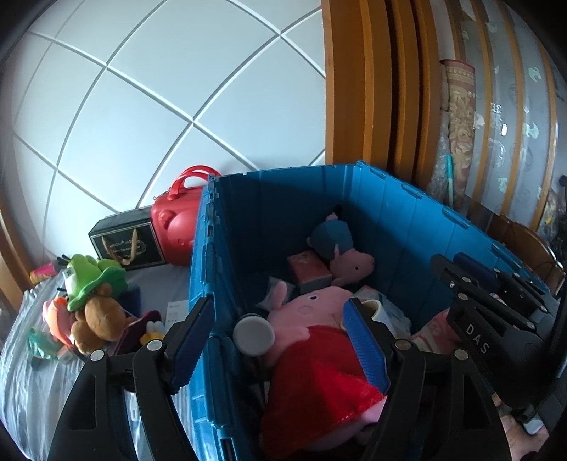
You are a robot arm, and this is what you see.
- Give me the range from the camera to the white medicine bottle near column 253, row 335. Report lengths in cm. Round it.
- 16cm.
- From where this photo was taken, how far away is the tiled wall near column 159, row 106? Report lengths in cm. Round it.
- 52cm.
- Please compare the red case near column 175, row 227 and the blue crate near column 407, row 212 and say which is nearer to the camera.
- The blue crate.
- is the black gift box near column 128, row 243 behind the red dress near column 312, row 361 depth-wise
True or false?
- True.
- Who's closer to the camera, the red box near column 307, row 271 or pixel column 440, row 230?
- Pixel column 440, row 230.
